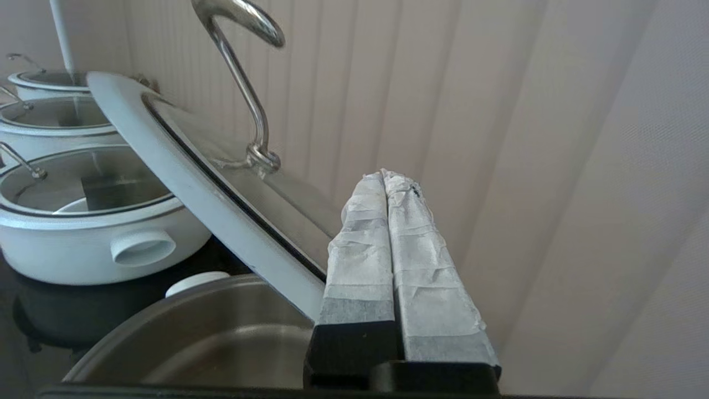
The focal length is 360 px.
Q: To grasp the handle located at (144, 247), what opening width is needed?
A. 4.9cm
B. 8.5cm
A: A
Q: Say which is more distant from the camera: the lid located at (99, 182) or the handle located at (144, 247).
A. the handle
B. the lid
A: B
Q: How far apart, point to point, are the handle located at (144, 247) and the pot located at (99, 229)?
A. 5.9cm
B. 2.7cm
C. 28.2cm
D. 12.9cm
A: A
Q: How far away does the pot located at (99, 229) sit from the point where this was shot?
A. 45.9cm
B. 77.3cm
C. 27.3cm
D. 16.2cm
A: A
